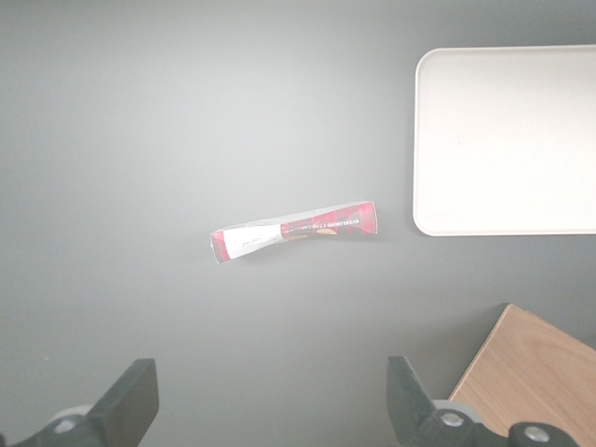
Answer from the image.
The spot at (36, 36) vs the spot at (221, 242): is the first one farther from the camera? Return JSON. {"result": true}
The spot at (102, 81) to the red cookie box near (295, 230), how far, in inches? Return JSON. {"result_in": 14.6}
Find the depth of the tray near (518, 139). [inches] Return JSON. {"result_in": 22.5}
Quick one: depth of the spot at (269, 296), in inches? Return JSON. {"result_in": 24.2}
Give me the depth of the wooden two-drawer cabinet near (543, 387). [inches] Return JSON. {"result_in": 18.2}
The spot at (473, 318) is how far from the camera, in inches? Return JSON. {"result_in": 24.0}
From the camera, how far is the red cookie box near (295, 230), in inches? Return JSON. {"result_in": 19.2}
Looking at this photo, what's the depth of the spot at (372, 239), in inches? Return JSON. {"result_in": 23.6}
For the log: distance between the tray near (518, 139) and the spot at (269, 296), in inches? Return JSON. {"result_in": 17.2}
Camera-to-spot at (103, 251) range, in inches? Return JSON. {"result_in": 24.2}
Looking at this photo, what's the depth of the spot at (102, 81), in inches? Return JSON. {"result_in": 23.0}
